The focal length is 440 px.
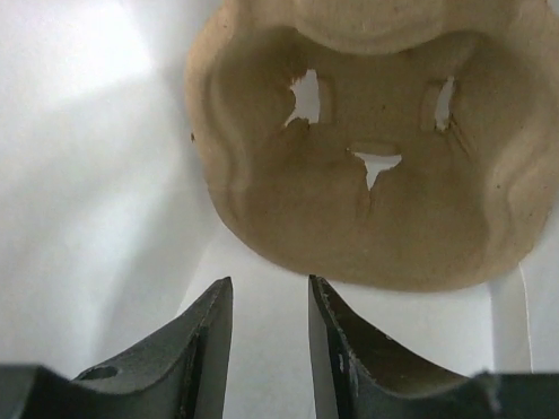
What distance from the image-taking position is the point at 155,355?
8.2cm

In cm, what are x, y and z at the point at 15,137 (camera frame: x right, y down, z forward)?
(-15.8, -4.3, 26.4)

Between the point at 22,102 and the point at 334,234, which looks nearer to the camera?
the point at 334,234

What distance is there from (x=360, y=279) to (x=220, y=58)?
0.096 meters

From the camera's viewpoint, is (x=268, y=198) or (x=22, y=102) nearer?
(x=268, y=198)

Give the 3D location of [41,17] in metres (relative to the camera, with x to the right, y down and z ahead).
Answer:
(-0.105, -0.084, 0.196)

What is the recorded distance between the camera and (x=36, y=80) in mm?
224

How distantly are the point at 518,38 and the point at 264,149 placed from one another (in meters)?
0.083

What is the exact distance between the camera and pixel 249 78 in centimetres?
13.9

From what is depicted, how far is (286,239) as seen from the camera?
17.3cm

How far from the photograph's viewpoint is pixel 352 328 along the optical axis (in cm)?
9.8

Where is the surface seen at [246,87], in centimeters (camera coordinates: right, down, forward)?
(-1.0, -3.8, 14.1)

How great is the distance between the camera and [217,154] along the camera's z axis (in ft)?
0.486

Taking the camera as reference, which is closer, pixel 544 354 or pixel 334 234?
pixel 334 234

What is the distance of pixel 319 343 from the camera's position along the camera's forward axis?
0.375 ft

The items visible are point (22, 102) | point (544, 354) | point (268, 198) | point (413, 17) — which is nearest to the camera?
point (413, 17)

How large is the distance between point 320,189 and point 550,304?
0.554 feet

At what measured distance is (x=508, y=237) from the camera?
0.140 m

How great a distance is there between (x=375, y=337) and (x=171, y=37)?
15.1 cm

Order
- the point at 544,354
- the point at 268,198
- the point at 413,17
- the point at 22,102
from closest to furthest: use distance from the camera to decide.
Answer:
the point at 413,17 → the point at 268,198 → the point at 22,102 → the point at 544,354

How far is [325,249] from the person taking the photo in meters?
0.172

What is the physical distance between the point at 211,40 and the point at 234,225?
0.069 metres

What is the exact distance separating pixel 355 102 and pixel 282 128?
29 mm
